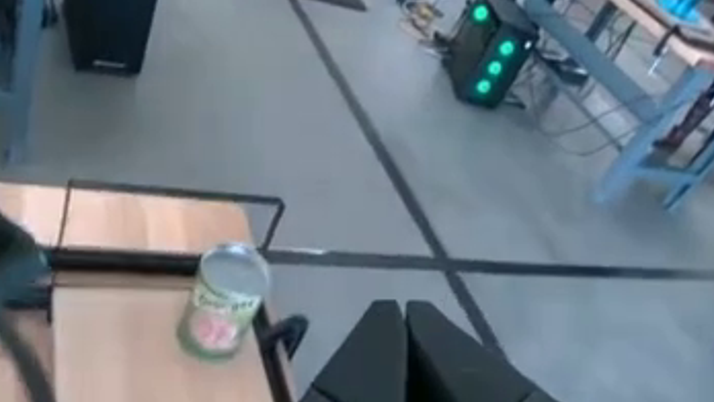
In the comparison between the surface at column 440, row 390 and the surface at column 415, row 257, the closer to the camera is the surface at column 440, row 390.
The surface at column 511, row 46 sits 3.7 meters from the camera.
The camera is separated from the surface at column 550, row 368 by 2.3 meters.
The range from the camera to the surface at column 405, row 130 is 3.3 meters.
